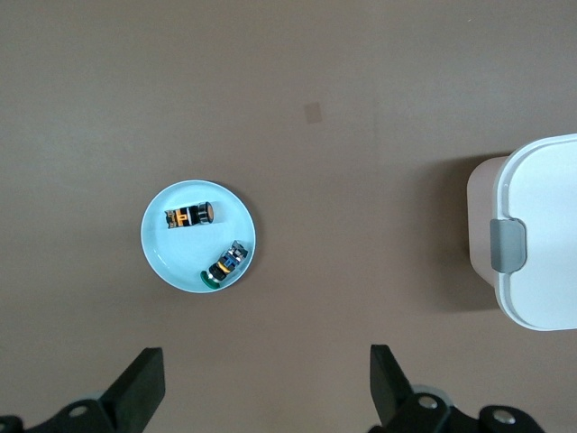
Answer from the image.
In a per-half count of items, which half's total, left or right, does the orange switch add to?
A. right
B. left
B
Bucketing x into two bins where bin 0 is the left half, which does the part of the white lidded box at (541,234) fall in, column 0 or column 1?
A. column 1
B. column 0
A
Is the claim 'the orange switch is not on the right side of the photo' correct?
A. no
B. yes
B
